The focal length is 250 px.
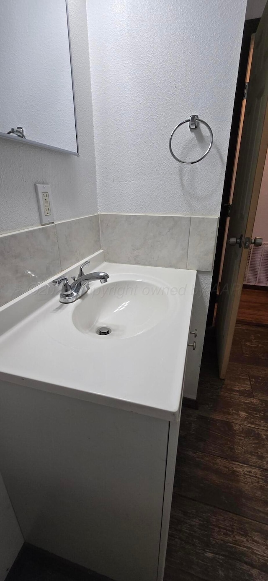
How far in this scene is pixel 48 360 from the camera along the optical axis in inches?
21.4

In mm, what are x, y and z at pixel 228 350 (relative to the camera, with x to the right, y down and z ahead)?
(565, 359, 1484)

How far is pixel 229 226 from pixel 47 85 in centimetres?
150

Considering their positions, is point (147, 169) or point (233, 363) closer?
point (147, 169)

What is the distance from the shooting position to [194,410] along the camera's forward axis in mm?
1382

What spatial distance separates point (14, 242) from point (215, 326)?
1730mm

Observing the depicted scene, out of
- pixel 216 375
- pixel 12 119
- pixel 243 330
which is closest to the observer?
pixel 12 119

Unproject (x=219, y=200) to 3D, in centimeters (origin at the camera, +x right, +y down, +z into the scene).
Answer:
(35, -37, 102)

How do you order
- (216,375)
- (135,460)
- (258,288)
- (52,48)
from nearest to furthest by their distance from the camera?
(135,460) → (52,48) → (216,375) → (258,288)

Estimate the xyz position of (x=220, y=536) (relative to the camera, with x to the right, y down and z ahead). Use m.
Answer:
(0.31, 0.88, 0.89)

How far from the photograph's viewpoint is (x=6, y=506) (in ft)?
2.41

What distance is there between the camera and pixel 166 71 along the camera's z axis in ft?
3.05

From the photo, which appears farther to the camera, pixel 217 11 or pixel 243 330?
pixel 243 330

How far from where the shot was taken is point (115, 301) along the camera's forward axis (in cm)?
101

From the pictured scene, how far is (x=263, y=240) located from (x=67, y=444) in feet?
9.23

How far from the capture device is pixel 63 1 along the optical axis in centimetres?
83

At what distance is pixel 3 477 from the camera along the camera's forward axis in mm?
704

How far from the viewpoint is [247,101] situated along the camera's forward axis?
59.1 inches

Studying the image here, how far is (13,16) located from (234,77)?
0.71 m

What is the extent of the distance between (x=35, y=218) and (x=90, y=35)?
812 millimetres

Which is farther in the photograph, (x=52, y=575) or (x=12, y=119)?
(x=52, y=575)

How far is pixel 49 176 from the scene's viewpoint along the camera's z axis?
0.82m

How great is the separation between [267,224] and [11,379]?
286 cm
